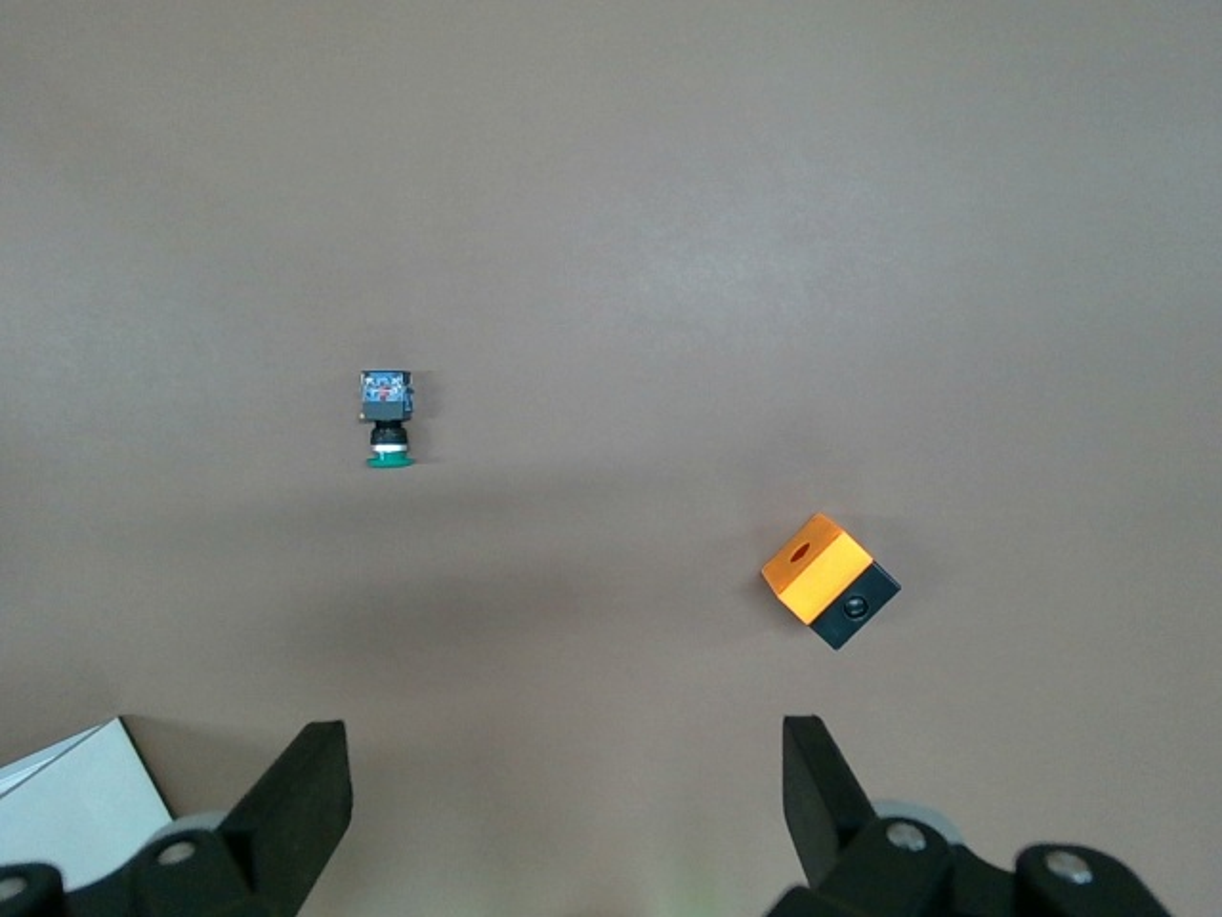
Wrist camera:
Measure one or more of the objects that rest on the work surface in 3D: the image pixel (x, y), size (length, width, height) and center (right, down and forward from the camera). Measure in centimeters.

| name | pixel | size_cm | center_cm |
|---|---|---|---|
| orange and black block | [821, 575] | [7.3, 7.0, 7.5] | [17.0, 9.3, 59.4] |

